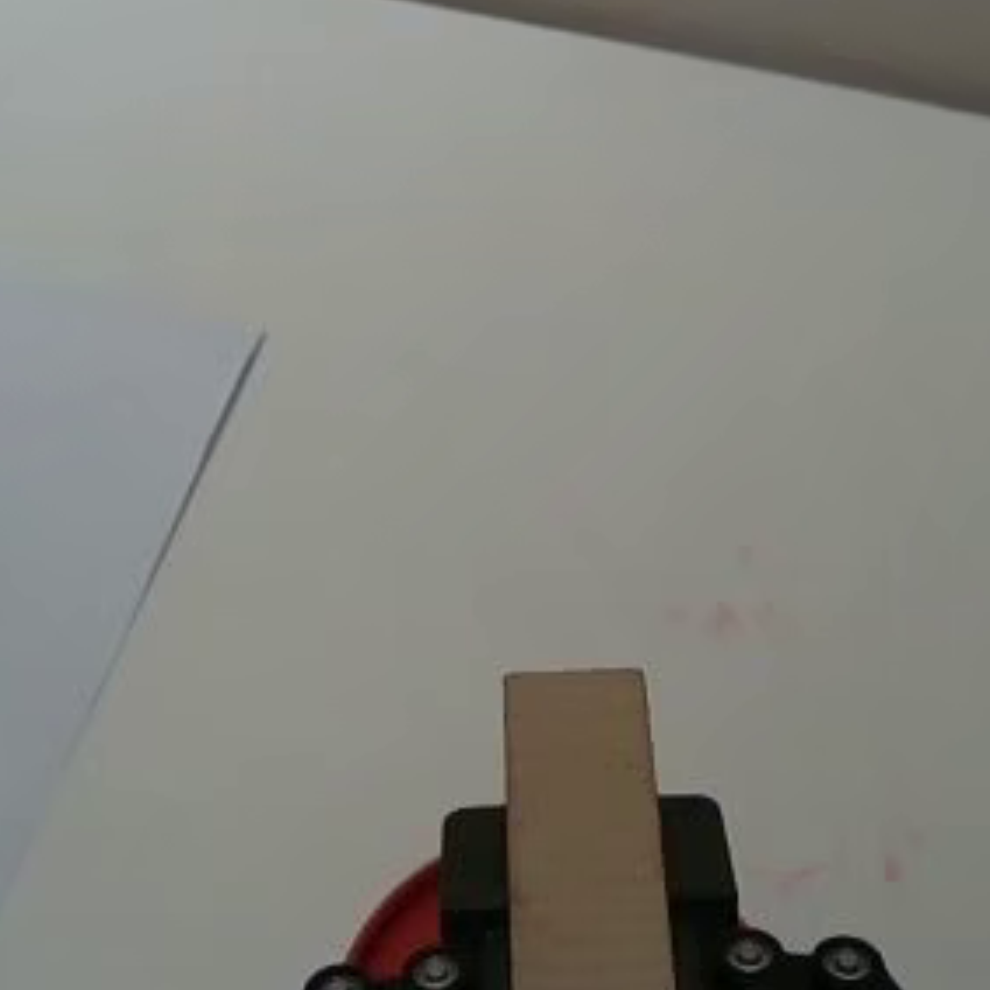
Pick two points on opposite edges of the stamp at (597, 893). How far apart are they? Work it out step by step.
Physical span ≈ 1.7 cm
Edges: (509, 896), (666, 891)
Span in pixels = √((666 - 509)² + (896 - 891)²) = 157 px
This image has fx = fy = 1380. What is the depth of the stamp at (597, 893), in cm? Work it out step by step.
Depth = focal length · physical span / span in pixels = 1380 · 1.7 / 157 = 14.9 cm
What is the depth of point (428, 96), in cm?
33.4
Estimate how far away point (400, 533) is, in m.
0.253
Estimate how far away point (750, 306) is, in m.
0.302
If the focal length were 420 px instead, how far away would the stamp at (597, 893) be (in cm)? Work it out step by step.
Depth = focal length · physical span / span in pixels = 420 · 1.7 / 157 = 4.5 cm
